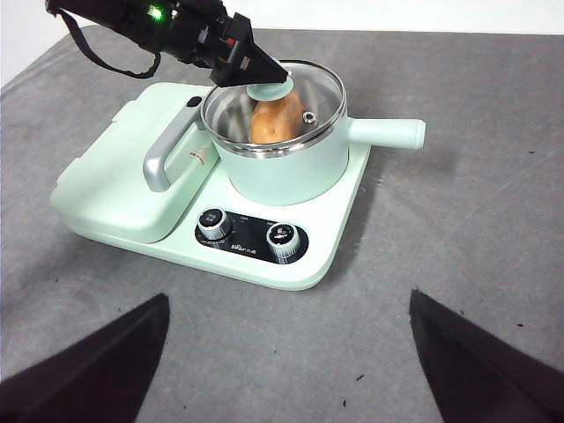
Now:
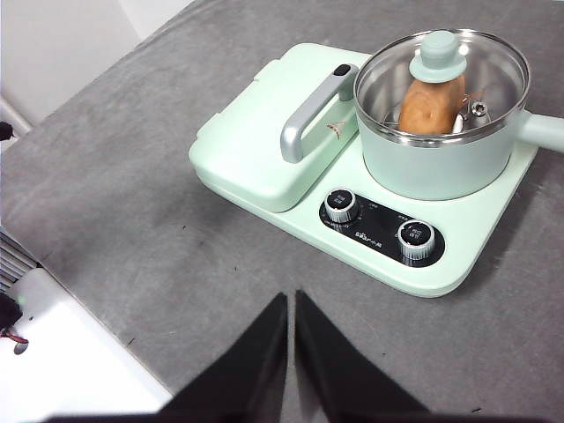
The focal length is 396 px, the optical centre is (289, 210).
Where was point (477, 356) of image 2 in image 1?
[353, 330]
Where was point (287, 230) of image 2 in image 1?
[168, 259]
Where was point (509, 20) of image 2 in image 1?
[337, 50]
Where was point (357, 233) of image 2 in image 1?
[233, 246]
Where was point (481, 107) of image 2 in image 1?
[310, 116]
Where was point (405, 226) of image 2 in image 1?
[272, 229]
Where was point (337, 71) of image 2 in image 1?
[189, 103]
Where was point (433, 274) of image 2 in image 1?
[304, 267]
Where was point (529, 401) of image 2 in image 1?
[400, 357]
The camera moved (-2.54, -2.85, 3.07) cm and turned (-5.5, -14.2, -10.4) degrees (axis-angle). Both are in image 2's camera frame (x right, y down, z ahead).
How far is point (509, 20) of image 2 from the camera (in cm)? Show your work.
Match in image 1: (337, 50)
Lens distortion: small
Without the rotation = (337, 50) rotated by (5.5, 14.2, 10.4) degrees = (483, 12)
Parallax in x = 483 - 509 = -26 px
Pixels from centre = 483 - 289 = 194 px
Depth = (focal length · move right - pixels from centre · move ahead) / parallax = (396 · (-2.54) - 194 · 3.07) / (-26) = (-1005.84 - 595.58) / (-26) = -1601.42 / (-26) = 61.6 cm
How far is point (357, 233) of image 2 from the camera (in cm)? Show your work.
Match in image 1: (233, 246)
Lens distortion: small
Without the rotation = (233, 246) rotated by (5.5, 14.2, 10.4) degrees = (329, 206)
Parallax in x = 329 - 357 = -28 px
Pixels from centre = 329 - 289 = 40 px
Depth = (focal length · move right - pixels from centre · move ahead) / parallax = (396 · (-2.54) - 40 · 3.07) / (-28) = (-1005.84 - 122.8) / (-28) = -1128.64 / (-28) = 40.3 cm
